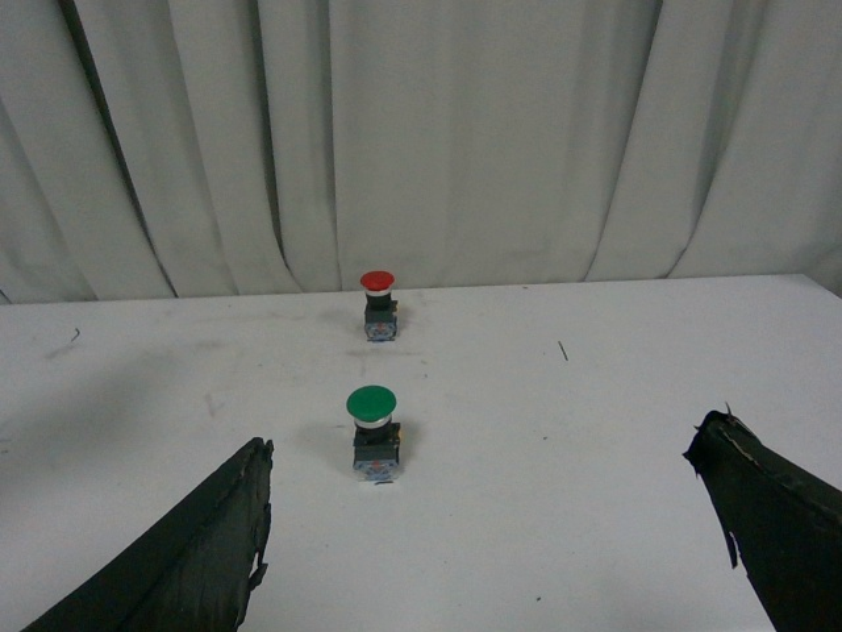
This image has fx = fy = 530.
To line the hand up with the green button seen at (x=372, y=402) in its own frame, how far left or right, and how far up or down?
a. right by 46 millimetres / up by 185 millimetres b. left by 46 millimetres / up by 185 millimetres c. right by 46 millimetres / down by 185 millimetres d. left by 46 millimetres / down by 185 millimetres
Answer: d.
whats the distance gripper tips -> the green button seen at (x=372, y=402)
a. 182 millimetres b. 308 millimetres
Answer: b.
